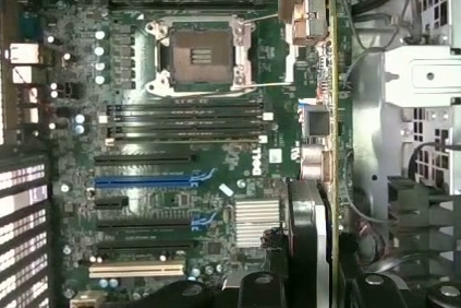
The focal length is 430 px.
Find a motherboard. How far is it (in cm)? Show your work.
Position in the image: (185, 102)
Edge pixels: (48, 132), (351, 127)
Size in pixels = sqrt((351 - 48)**2 + (132 - 127)**2) = 303 px
Physical size ~ 28.5 cm
Distance = focal length * physical size / size in pixels = 430 * 28.5 / 303 = 40.4 cm
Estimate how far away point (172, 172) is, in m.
0.403
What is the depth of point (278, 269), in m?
0.122
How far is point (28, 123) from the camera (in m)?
0.384
